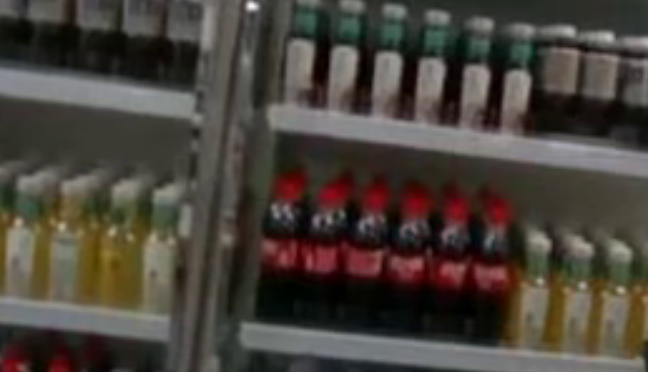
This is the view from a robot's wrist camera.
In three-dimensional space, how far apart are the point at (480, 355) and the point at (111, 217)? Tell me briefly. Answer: About 0.64 metres.
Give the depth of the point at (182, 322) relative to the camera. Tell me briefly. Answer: Around 1.29 metres.
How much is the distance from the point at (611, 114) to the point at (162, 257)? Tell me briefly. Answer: About 0.79 metres, straight-line.
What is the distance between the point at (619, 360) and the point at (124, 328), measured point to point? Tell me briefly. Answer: Close to 0.81 metres.
